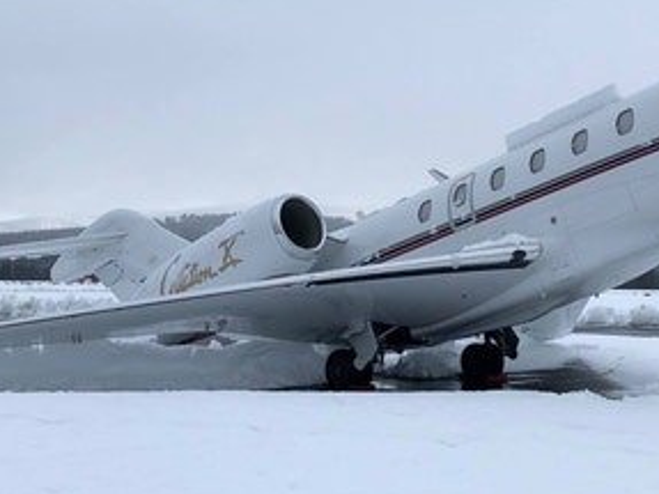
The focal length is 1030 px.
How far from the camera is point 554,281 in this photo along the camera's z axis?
12669 mm

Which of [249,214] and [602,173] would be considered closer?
[602,173]

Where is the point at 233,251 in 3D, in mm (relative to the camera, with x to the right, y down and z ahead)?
(-1408, 65, 15229)

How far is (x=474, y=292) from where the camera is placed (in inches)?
511

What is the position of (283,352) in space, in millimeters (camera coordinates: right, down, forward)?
(-688, 1598, 15728)

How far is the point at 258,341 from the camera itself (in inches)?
621

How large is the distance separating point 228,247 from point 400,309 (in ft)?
10.2

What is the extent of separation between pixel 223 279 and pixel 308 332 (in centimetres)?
161

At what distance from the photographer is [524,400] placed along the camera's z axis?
1036 cm

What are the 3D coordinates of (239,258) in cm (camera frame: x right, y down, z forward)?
(-130, 16, 1509)

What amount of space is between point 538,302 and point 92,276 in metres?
9.44

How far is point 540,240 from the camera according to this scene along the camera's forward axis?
12677mm

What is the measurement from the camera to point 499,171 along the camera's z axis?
530 inches

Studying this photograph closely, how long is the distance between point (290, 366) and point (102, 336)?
3581mm

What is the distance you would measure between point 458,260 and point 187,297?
10.9 feet

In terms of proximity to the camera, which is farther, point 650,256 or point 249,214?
point 249,214

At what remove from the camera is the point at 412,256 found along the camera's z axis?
14541 millimetres

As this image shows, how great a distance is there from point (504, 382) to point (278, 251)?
384cm

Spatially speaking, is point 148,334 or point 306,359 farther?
point 306,359

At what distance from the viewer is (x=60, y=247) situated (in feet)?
60.9

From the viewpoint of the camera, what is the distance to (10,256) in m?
16.1
